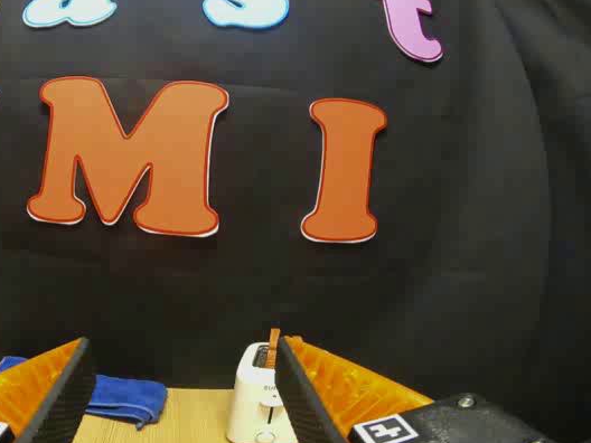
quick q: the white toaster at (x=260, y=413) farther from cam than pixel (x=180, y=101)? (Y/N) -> N
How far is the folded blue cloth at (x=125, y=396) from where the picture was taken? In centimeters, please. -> Roughly 49.3 cm from the viewpoint.
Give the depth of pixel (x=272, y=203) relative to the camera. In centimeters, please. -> The camera is 60.0 cm from pixel (x=272, y=203).
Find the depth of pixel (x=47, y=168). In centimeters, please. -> I'd estimate 49.7 cm.
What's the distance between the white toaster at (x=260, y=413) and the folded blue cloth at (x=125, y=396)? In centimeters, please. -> Best guess: 24.4 cm.
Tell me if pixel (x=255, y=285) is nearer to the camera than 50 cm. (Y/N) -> N
